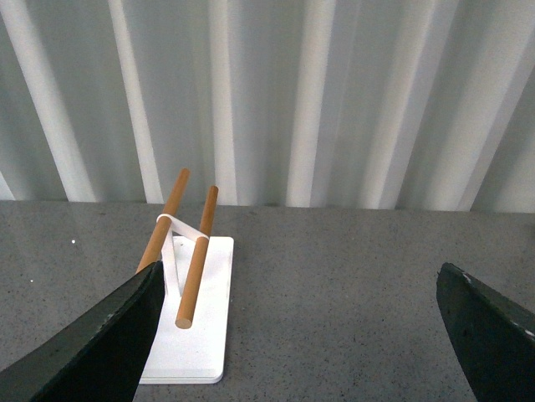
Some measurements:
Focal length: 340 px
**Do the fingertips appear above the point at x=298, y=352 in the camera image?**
yes

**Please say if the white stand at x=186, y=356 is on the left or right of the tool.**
left

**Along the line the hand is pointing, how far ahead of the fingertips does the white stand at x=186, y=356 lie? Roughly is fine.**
approximately 16 cm

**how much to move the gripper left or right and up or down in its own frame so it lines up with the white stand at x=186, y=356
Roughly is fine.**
10 cm to the left, then 27 cm down

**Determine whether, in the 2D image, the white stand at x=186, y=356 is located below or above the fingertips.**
below

